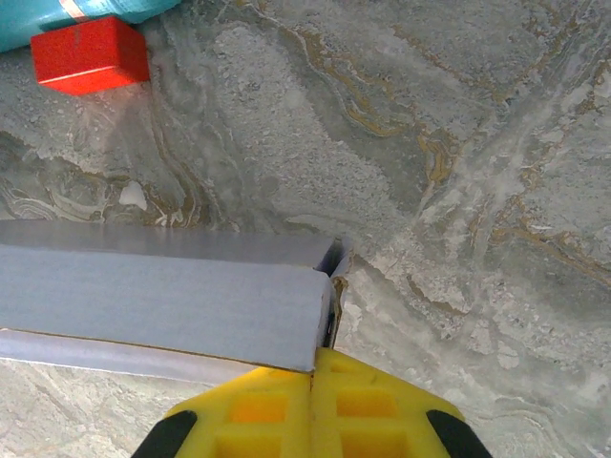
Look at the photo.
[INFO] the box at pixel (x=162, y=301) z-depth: 94 millimeters.
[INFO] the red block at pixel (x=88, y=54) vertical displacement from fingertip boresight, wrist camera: 72 millimeters up.
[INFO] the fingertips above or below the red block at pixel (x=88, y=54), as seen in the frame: Below.
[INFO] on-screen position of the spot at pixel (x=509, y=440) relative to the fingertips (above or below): Below.
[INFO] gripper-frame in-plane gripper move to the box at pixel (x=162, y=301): 37 millimeters left / 15 millimeters up.
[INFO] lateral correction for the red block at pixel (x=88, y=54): Left.
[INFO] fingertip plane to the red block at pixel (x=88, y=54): 175 millimeters.
